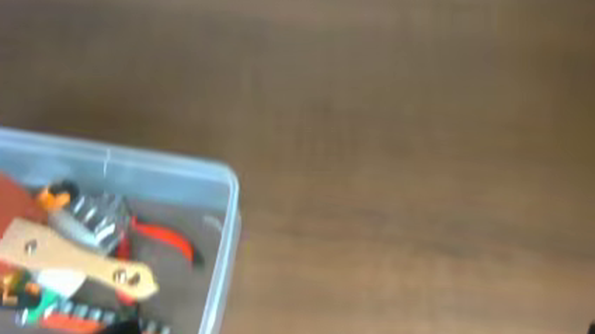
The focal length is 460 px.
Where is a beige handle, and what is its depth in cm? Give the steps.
Position in the image: (32, 247)
Opposite edges: (1, 238), (153, 279)
Span in pixels = √((153 − 1)² + (279 − 238)²) = 157 px
Physical span ≈ 12.8 cm
Depth = focal length × physical span ÷ span in pixels = 460 × 12.8 ÷ 157 = 37.5 cm
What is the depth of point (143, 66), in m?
0.506
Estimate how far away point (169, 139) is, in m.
0.476
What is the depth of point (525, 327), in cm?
43.7
